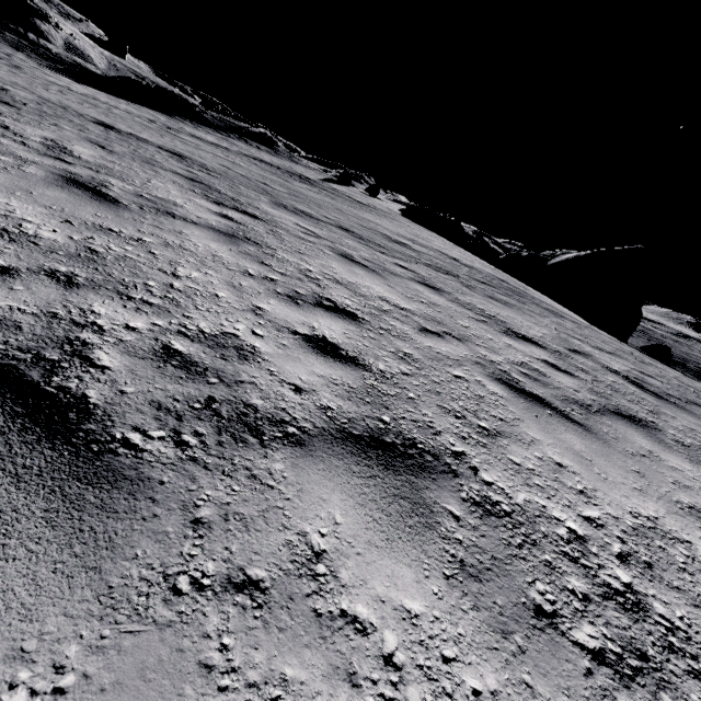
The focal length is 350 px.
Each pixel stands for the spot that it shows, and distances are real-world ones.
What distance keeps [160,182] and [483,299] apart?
717cm

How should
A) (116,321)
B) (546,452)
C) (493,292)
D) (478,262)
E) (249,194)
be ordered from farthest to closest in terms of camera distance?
(478,262)
(493,292)
(249,194)
(546,452)
(116,321)

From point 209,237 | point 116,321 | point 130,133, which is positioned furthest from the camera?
point 130,133

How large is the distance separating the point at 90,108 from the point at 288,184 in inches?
303

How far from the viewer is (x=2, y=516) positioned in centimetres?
108

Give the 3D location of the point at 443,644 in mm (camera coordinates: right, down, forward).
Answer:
(328, 1043, 1243)

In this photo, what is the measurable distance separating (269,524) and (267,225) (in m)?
6.19

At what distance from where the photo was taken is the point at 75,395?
1.58 metres

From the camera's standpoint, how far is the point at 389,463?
1.98m

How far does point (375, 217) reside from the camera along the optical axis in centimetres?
1816

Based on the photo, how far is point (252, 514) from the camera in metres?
1.40

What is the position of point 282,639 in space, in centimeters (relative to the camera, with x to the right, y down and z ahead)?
(-21, 89, 108)

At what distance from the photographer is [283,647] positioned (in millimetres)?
1061

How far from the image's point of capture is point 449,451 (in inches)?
91.1

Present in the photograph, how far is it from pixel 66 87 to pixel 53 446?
25.6 m

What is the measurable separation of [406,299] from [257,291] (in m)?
2.82

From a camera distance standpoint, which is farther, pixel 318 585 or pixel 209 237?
pixel 209 237

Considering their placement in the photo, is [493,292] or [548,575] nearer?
[548,575]

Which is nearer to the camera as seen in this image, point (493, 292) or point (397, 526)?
point (397, 526)

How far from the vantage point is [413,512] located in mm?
1733

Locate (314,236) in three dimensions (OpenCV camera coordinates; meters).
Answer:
(-0.76, -2.46, 7.53)

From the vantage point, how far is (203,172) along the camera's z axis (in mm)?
9586

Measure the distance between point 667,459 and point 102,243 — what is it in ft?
19.6
